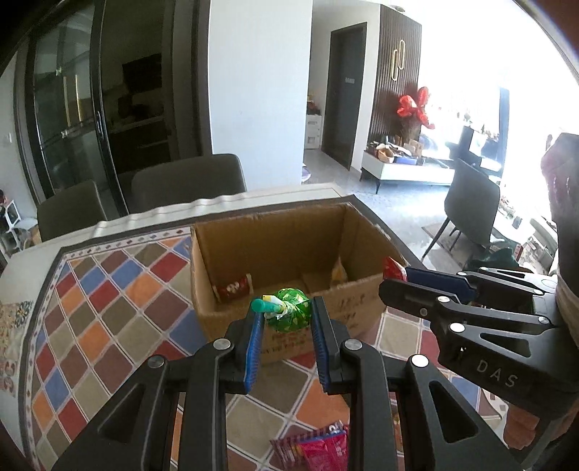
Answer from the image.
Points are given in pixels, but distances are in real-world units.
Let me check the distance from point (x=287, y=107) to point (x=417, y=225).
About 1.584 metres, straight-line.
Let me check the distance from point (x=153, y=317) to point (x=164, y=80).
About 1.485 metres, straight-line.
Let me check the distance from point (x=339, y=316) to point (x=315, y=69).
About 3.958 metres, straight-line.
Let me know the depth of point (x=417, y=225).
1.888 metres, roughly.
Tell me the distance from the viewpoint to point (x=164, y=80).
0.984 metres, roughly.
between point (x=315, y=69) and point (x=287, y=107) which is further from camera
point (x=315, y=69)
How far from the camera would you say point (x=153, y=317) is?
Approximately 0.321 metres.
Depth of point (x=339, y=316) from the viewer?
It's about 0.235 metres away.
